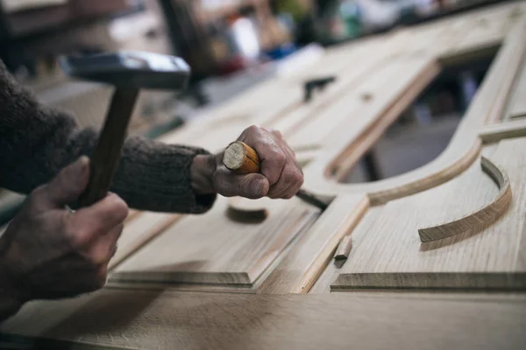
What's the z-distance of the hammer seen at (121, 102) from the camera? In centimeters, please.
~67.8 centimeters
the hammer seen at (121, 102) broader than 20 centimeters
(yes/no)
no
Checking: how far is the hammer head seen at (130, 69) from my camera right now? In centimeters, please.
~66.6 centimeters
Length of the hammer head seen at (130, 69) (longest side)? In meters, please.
~0.125 meters
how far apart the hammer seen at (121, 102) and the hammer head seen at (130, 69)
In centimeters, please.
~3.4 centimeters
